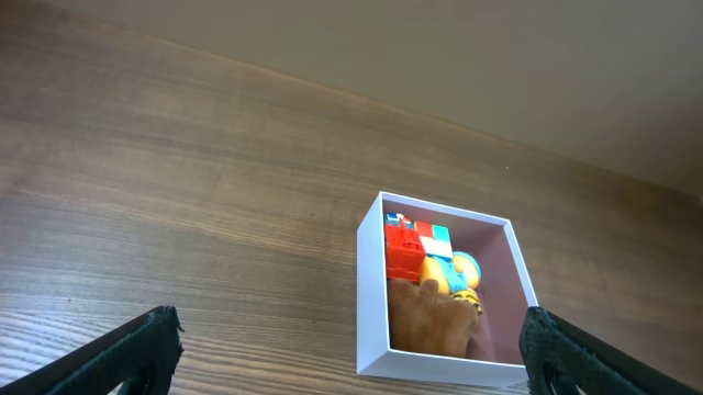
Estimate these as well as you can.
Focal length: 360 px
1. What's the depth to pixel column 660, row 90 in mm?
676 millimeters
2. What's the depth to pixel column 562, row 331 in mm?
78 millimeters
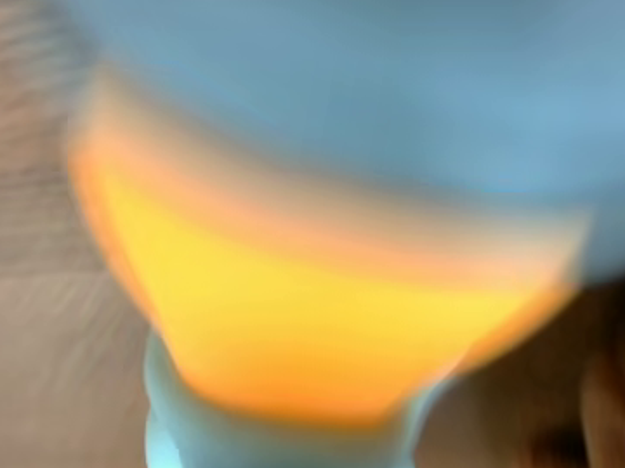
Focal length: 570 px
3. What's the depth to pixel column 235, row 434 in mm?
75 millimeters
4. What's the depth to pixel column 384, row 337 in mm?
82 millimeters
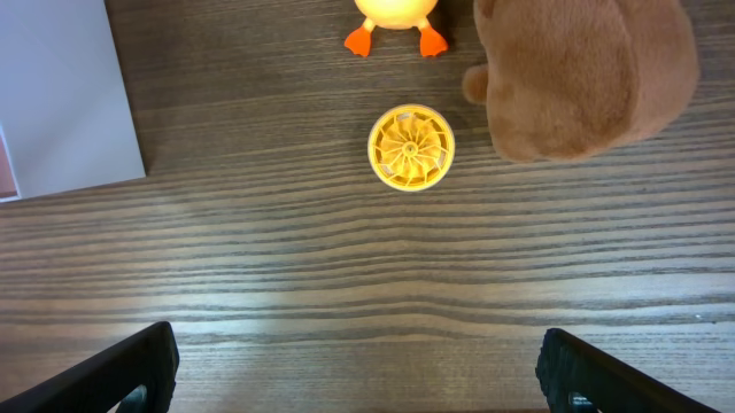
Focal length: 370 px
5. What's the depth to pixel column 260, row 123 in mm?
254 millimeters
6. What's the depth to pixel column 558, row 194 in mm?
238 millimeters
